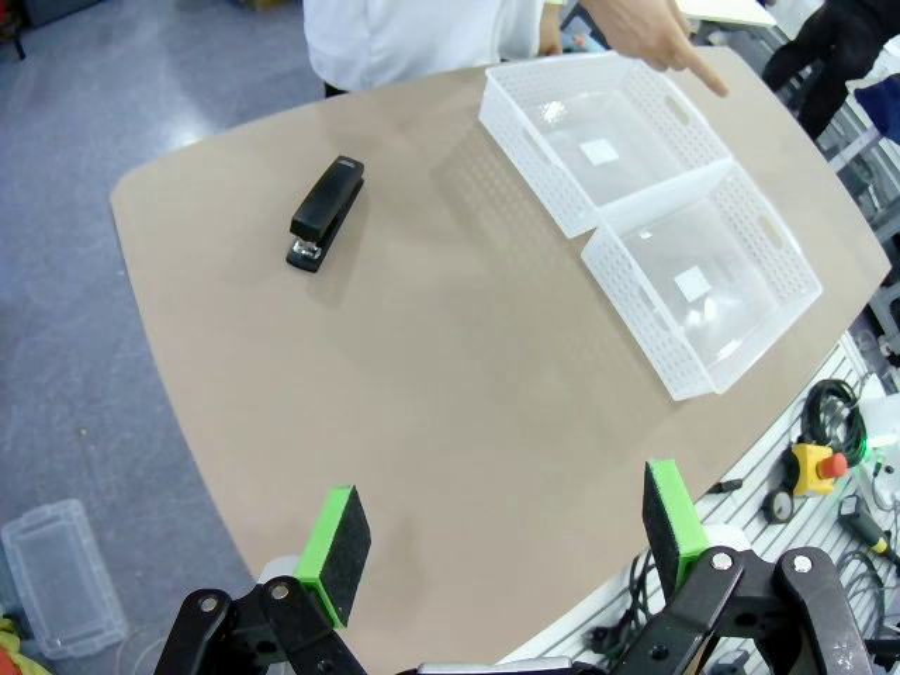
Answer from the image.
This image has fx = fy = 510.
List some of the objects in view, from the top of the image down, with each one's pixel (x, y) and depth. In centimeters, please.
clear plastic container: [587, 132], 62.7 cm
black stapler: [317, 221], 42.0 cm
clear plastic container: [702, 270], 59.2 cm
white plastic basket: [706, 276], 59.1 cm
coiled black cable: [830, 415], 73.5 cm
clear plastic container: [66, 592], 95.5 cm
coiled black cable: [612, 641], 51.9 cm

